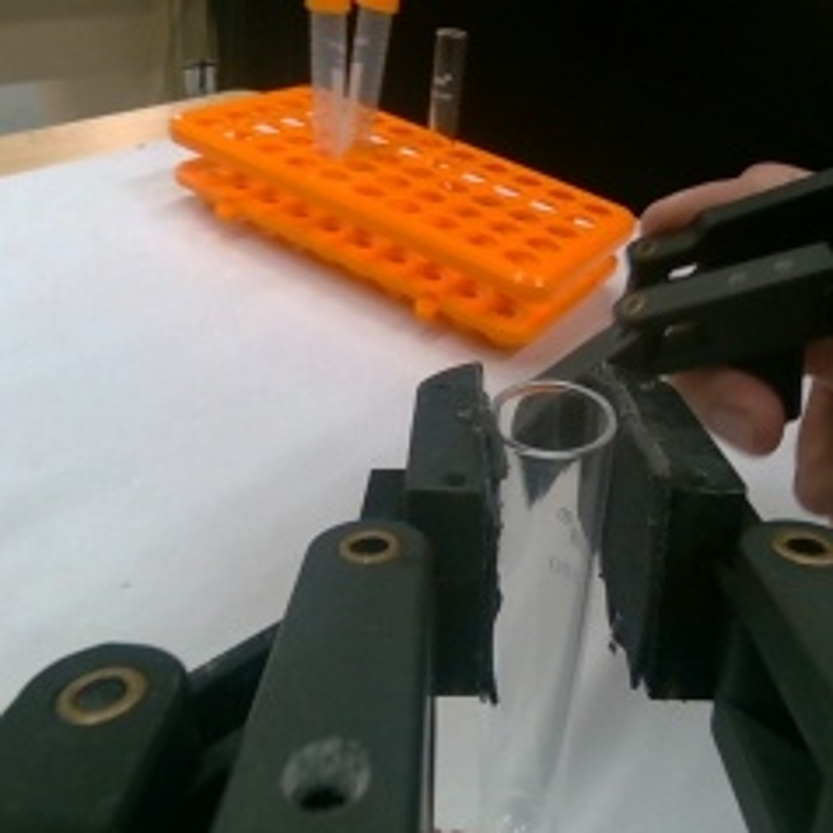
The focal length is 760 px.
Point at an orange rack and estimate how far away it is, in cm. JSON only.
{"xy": [449, 225], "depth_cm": 37.4}
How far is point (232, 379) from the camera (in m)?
0.327
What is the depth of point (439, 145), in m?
0.453
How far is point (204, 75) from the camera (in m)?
1.792
